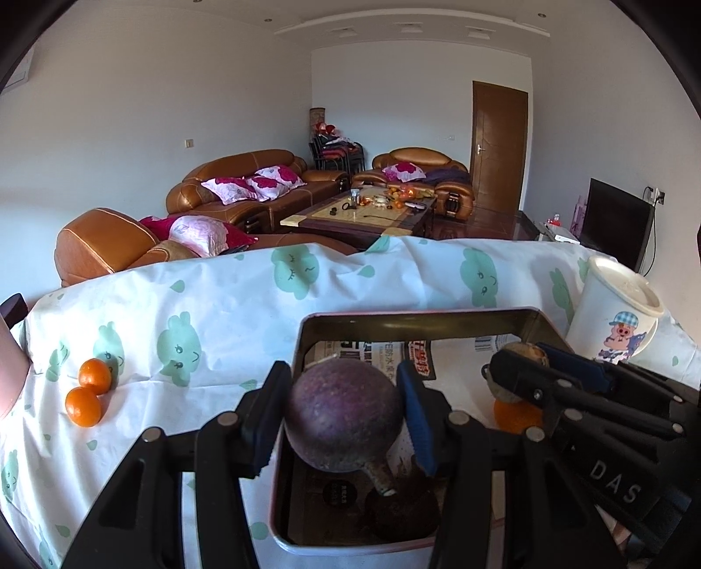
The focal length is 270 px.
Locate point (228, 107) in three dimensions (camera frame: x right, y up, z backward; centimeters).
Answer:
(-129.7, 219.4, -226.8)

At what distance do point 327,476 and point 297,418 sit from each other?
73mm

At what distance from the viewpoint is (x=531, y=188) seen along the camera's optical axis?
3.006m

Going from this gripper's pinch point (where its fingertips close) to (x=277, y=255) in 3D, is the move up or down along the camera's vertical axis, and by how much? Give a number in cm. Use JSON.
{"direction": "up", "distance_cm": 7.3}

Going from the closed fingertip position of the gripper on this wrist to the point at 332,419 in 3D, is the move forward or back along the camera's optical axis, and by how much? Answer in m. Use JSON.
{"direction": "back", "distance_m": 0.046}

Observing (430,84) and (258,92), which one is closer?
(258,92)

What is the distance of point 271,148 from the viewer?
313.5cm

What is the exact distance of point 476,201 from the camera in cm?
365.0

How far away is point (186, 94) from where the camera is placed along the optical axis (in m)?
1.723

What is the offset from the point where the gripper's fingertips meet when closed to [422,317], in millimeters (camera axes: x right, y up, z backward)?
(58, 21, -60)

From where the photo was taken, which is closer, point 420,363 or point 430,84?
point 420,363

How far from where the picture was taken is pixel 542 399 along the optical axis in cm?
8.2

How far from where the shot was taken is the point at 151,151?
1.672 metres

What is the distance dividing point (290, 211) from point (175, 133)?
1.458m

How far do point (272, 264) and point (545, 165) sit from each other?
3.901 metres

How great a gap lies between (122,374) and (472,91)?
4594 millimetres

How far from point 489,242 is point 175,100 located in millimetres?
2912

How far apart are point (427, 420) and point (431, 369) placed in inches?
4.97

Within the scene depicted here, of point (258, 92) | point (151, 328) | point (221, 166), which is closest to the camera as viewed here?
point (151, 328)

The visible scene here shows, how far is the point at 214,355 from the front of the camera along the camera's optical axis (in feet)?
0.668

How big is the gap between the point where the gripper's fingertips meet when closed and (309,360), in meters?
0.070

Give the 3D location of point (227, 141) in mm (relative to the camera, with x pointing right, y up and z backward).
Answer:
(-1305, 1790, -2455)

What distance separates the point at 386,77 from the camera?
3044mm

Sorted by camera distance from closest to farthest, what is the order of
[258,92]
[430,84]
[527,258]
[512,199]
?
1. [527,258]
2. [258,92]
3. [430,84]
4. [512,199]

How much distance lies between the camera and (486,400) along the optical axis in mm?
168

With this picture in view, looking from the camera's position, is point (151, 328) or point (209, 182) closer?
point (151, 328)

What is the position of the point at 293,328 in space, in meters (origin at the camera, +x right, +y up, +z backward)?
(-0.038, -0.023, -0.207)
